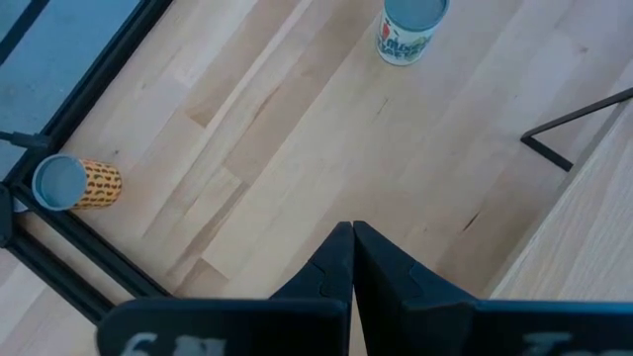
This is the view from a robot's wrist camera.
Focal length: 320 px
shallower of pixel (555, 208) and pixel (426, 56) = pixel (555, 208)
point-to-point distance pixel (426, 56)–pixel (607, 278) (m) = 0.29
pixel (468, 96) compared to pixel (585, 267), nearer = pixel (585, 267)
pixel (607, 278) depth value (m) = 0.23
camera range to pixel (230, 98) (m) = 0.41
